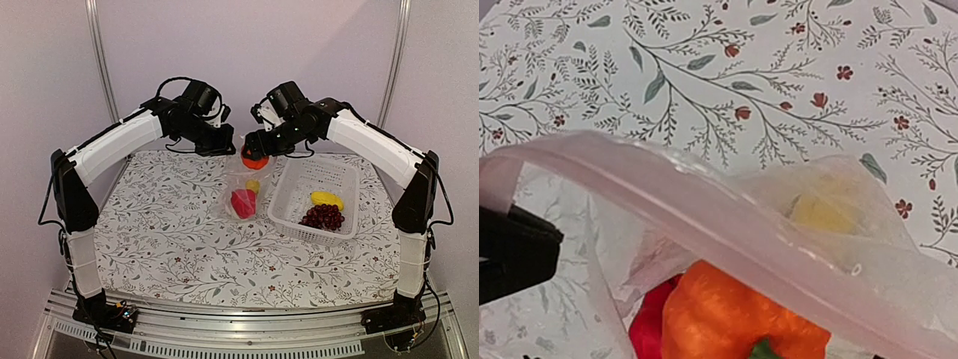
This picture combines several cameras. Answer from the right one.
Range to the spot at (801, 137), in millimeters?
370 mm.
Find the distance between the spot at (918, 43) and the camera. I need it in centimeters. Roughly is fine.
38 cm.
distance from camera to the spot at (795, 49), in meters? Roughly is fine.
0.40 m.
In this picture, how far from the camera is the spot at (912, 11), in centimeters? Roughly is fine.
39 cm.
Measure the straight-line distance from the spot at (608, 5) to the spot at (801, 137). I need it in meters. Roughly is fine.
0.29 m.
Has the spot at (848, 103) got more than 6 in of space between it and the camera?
Yes.
